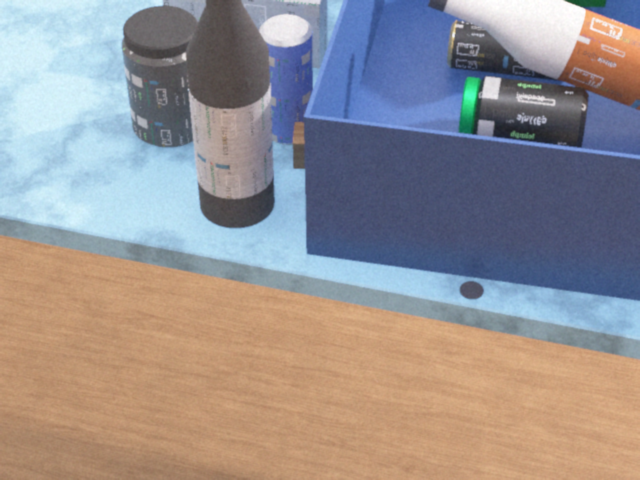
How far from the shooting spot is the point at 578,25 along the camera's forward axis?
1318mm

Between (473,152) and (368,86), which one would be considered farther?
(368,86)

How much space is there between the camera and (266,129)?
4.056 feet

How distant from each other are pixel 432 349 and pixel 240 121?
1.300 m

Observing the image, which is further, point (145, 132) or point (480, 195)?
point (145, 132)

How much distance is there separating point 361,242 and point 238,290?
1.321m

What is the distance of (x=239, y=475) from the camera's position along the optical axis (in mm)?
2235

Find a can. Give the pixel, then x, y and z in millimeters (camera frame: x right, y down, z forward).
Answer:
(288, 72), at (-32, -168, 1318)

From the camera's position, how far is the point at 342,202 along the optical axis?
1.214 m

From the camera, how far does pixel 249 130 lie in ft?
3.993

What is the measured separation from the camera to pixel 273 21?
1.320 meters

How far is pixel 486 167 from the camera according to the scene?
1.151m

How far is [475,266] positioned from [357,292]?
0.114 metres

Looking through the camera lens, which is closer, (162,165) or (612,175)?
(612,175)

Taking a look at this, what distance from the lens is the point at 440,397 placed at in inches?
92.68

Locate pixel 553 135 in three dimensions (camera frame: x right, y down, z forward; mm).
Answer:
(235, -105, 1321)

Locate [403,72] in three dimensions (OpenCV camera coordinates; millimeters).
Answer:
(94, -188, 1474)

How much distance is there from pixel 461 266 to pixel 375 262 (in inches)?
3.26
